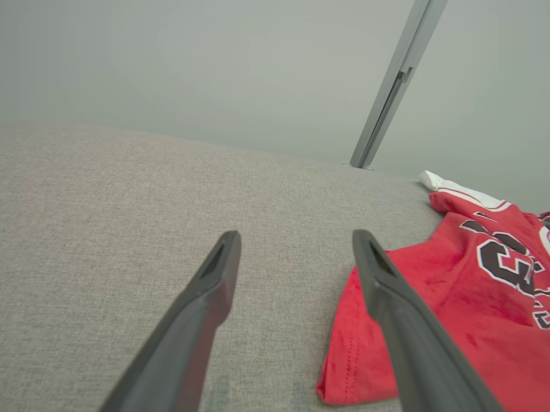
Q: I'd like the distance from the camera to the point at <252, 72>.
A: 609 mm
Q: I'd like the distance from the camera to the point at <288, 393>.
A: 167 mm
Q: I'd like the distance from the camera to the point at <141, 162>.
A: 332 mm
Q: I'd like the distance from the camera to the point at <519, 382>.
A: 185 mm
Q: I'd like the distance from the camera to the point at <525, 237>.
A: 349 mm
Q: I'd like the distance from the camera to the point at <169, 341>.
A: 67 mm
